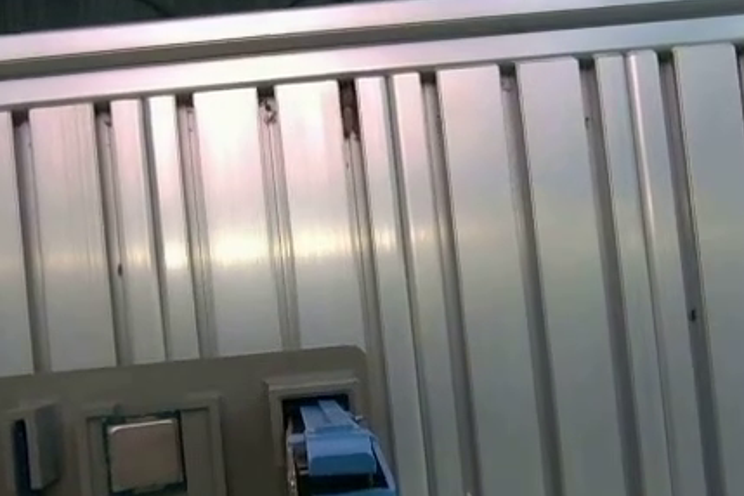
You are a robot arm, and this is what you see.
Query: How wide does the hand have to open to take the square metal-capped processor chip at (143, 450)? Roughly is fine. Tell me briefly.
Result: It measures about 0.03 metres.
